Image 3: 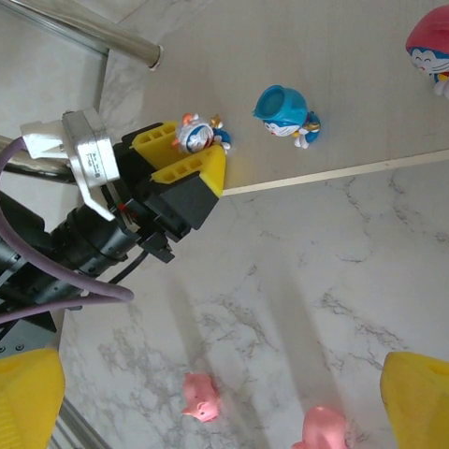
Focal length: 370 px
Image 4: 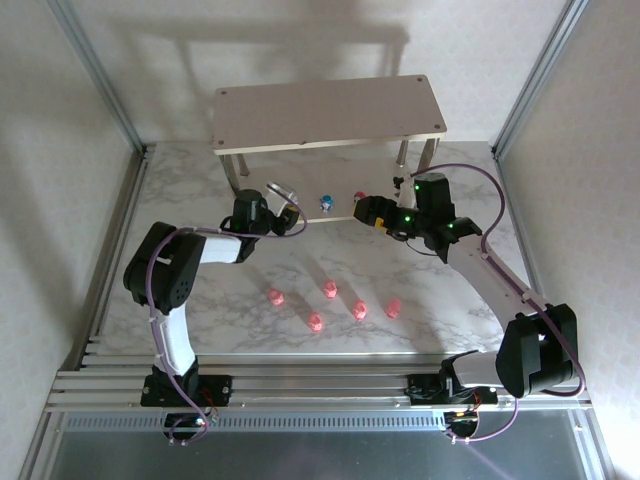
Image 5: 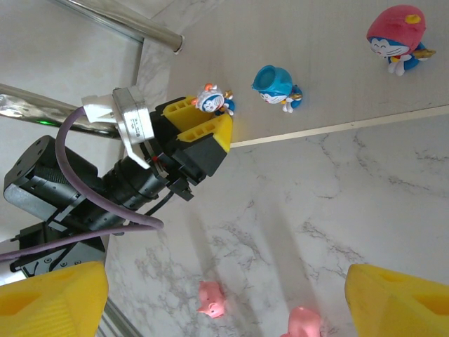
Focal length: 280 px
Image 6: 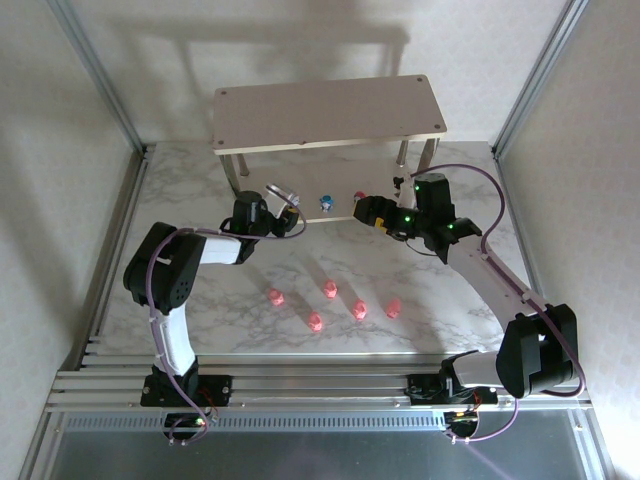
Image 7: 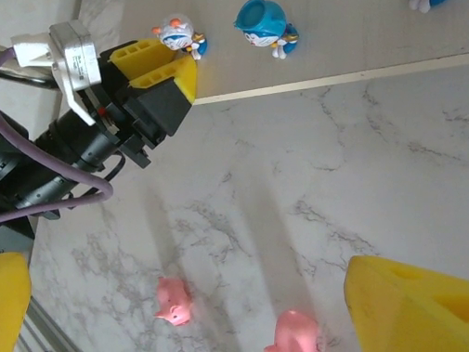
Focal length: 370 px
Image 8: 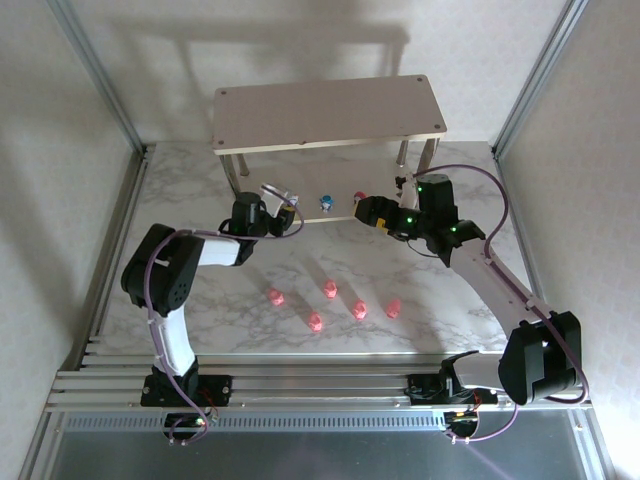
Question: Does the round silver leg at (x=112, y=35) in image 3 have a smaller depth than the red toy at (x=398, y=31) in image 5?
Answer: no

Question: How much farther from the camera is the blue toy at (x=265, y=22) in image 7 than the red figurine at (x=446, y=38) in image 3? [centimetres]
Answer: 7.1 centimetres

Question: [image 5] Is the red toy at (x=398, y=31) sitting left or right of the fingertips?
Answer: right

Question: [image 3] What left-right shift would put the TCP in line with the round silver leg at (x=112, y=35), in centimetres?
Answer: left by 11.9 centimetres

